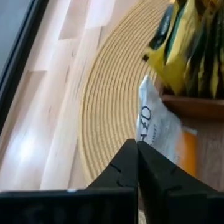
Query: Forward distance along the gripper's axis, fingertips to the table planks near (54,118) (millimeters)?
Result: About 153 mm.
Query: Is the robot's tool lined up with the table planks near (54,118), allowing 40 mm of error?
Result: No.
